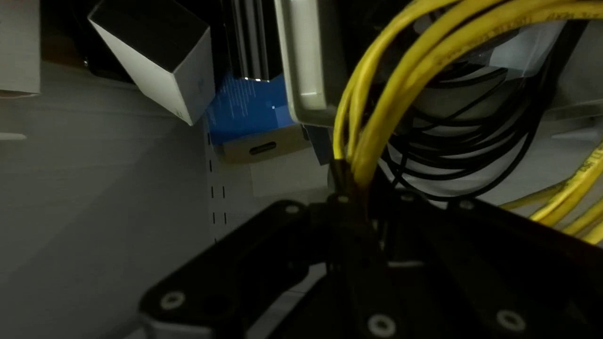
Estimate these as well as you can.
Q: distance camera the spot at pixel (306, 267)
Tell me briefly.
A: 12.6 centimetres or so.
Q: distance camera the spot at pixel (369, 187)
Tell me briefly.
A: 14.9 centimetres or so.
Q: distance camera the spot at pixel (365, 189)
Tell me briefly.
A: 15.4 centimetres or so.
Q: distance camera the spot at pixel (420, 313)
Tell me briefly.
A: 7.9 centimetres or so.
Q: distance camera the spot at pixel (377, 242)
Tell me briefly.
A: 9.6 centimetres or so.
Q: distance camera the spot at pixel (280, 215)
Tell me briefly.
A: 11.5 centimetres or so.
